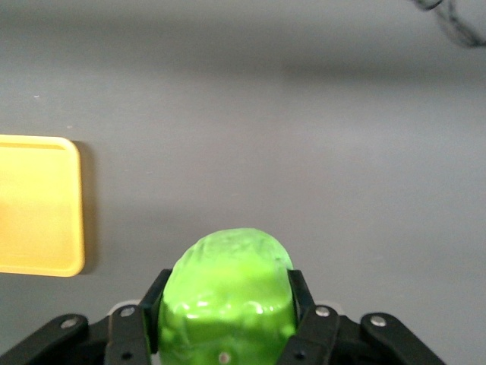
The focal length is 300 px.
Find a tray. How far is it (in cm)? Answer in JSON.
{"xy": [41, 209], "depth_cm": 56.3}
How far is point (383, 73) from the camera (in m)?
0.487
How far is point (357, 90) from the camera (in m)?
0.494
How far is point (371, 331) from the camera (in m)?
0.098
